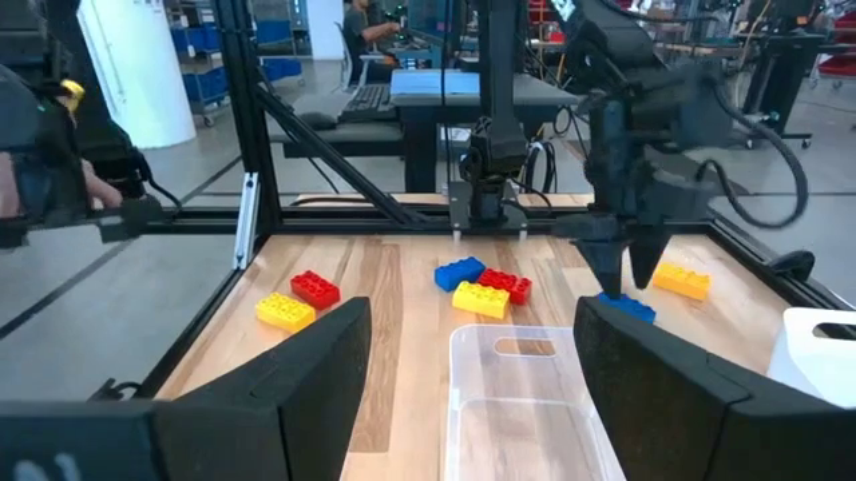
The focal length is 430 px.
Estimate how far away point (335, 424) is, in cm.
7.9
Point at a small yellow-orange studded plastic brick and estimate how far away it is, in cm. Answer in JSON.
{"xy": [688, 282], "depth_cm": 55.8}
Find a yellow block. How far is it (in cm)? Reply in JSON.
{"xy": [483, 299], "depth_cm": 52.5}
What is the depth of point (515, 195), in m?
0.80
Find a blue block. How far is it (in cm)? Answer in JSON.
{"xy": [462, 271], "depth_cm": 58.1}
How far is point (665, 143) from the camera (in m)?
0.41
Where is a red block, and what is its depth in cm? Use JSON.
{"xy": [503, 281], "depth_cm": 56.0}
